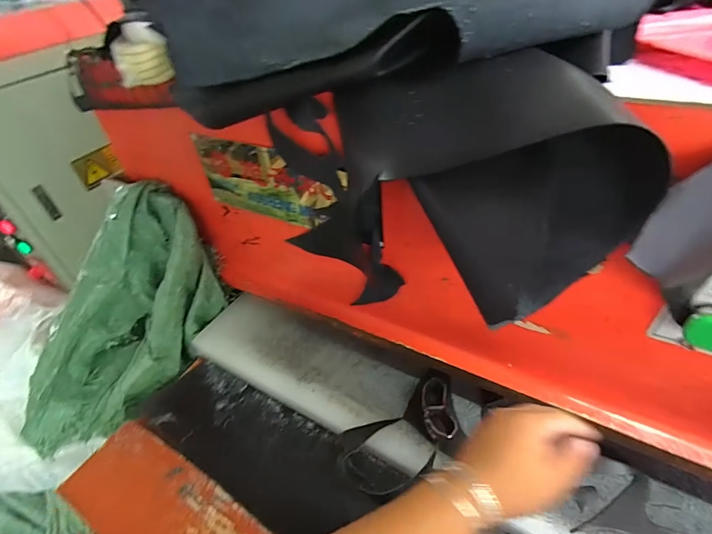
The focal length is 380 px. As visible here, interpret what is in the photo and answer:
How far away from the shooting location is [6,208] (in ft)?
2.82

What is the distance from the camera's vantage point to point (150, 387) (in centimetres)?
62.3

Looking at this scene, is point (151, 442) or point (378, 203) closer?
point (378, 203)

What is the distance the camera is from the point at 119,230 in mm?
595

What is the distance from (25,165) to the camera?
35.57 inches

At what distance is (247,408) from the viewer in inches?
22.61

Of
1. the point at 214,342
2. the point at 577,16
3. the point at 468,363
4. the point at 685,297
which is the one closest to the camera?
the point at 577,16

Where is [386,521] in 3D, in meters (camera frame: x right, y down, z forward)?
(0.023, 0.195, 0.293)

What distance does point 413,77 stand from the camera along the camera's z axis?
0.30 metres

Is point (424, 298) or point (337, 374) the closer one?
point (424, 298)

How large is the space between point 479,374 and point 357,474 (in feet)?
0.66

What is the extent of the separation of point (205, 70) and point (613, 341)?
1.566 ft

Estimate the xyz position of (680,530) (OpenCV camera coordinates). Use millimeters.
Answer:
(338, 275, 400)

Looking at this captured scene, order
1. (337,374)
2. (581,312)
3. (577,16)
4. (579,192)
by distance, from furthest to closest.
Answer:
(337,374) → (581,312) → (577,16) → (579,192)

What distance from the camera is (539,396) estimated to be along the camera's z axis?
0.45m

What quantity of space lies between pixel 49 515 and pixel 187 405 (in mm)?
766

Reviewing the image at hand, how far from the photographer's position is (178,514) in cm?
46.4

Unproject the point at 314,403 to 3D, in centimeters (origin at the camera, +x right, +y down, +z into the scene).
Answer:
(-5.9, 19.5, 54.6)

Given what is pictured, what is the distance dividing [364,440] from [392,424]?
0.139ft

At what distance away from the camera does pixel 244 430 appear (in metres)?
0.55

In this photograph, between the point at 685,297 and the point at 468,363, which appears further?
the point at 468,363

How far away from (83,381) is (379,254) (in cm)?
54.2

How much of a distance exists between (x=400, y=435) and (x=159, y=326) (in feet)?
1.28
